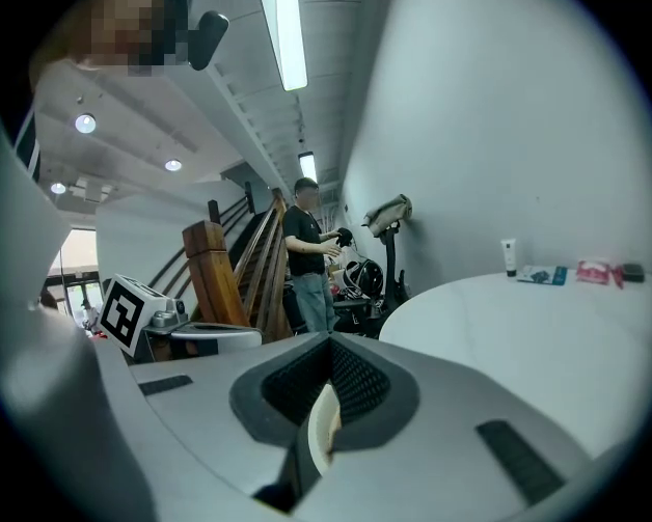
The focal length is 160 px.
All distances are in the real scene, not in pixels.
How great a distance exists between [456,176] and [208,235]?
1.14 metres

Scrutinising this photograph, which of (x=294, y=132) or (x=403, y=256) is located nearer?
(x=403, y=256)

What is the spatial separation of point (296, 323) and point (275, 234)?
1.15 m

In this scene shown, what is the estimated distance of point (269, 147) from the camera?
1.71 m

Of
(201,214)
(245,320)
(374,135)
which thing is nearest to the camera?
(245,320)

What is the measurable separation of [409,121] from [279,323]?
184.4 cm

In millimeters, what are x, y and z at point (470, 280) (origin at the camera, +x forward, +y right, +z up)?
(412, 487, -70)

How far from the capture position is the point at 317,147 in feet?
6.49

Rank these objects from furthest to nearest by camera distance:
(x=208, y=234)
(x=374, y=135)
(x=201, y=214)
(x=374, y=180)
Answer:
(x=201, y=214)
(x=374, y=180)
(x=374, y=135)
(x=208, y=234)

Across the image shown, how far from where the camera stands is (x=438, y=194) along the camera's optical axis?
0.69m

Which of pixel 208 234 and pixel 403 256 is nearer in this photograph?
pixel 208 234

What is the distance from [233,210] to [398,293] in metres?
3.75

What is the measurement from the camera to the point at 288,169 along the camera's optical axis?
2363 mm

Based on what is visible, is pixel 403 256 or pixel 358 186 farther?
pixel 358 186

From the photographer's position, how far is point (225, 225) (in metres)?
2.79

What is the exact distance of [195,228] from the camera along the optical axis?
1.896 ft

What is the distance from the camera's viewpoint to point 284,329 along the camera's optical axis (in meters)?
1.51

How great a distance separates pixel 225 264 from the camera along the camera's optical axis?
26.89 inches

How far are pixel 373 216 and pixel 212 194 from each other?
3.31m

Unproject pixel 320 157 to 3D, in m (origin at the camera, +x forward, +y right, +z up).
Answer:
(2.241, -0.099, 1.670)

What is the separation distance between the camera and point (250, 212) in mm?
4167

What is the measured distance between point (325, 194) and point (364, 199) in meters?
1.81

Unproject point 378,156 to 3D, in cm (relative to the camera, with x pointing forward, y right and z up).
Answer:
(116.2, 45.1, 90.8)
